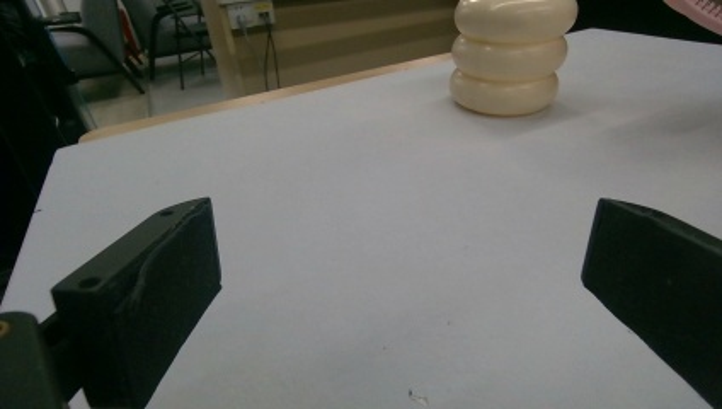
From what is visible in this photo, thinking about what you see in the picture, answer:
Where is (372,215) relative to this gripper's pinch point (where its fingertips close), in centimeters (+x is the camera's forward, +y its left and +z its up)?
(12.1, 0.2, -0.1)

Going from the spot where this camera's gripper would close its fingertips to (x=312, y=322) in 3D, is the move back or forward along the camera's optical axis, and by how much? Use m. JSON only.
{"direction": "forward", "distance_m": 0.056}

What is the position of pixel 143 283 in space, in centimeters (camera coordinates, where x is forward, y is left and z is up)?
(6.3, 3.7, -1.4)

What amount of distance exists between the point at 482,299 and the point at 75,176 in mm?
327

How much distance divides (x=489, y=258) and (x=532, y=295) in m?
0.03

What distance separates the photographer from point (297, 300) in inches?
7.07

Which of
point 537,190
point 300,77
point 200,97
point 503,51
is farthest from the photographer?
point 200,97

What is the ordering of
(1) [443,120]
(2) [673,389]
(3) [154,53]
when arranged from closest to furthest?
(2) [673,389] → (1) [443,120] → (3) [154,53]

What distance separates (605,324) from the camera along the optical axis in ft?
0.52

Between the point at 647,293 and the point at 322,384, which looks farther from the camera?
the point at 322,384

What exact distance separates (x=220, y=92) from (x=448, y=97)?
265.8cm

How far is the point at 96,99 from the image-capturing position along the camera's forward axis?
280.6cm

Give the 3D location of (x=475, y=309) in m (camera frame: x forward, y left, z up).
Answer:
(0.169, -0.054, -0.049)

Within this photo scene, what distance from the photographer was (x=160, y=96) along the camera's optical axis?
2.75 meters

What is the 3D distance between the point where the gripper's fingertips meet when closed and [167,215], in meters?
0.06

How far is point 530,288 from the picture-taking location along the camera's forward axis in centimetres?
17.8

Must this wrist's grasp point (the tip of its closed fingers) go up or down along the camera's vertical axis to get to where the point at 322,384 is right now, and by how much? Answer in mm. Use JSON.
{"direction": "down", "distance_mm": 64}

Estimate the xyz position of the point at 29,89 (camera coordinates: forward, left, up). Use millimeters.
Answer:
(1016, 914, 316)

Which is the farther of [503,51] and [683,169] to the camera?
[503,51]

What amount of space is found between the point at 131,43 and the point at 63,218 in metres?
3.77

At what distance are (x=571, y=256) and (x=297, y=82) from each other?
156.1 cm

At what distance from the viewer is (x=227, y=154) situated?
12.54 inches

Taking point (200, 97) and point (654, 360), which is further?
point (200, 97)

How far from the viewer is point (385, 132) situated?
1.105 ft

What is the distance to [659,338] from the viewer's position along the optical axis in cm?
7.3

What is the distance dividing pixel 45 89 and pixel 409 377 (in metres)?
1.44

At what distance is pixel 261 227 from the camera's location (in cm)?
23.0
